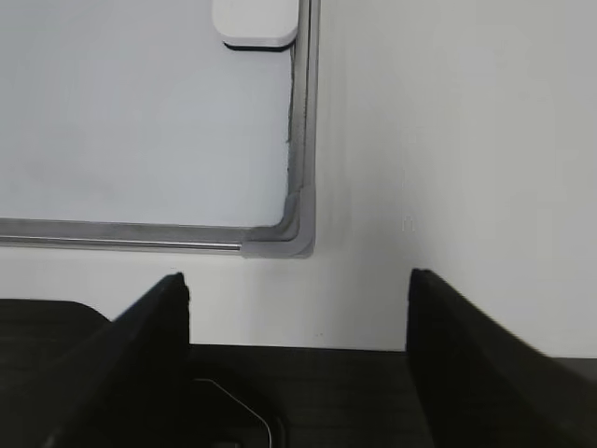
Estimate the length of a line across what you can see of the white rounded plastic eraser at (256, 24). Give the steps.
Actual span ≈ 6.1 cm
Edge pixels: (215, 24), (298, 24)
Span in the image = 298 − 215 = 83 px
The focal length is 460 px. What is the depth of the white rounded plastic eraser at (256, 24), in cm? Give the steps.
Distance = focal length × actual span / span in the image = 460 × 6.1 / 83 = 33.8 cm
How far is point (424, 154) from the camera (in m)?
0.33
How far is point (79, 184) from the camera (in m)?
0.32
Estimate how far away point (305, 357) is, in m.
0.30
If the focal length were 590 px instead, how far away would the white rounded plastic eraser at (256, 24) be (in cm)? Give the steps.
Distance = focal length × actual span / span in the image = 590 × 6.1 / 83 = 43.4 cm
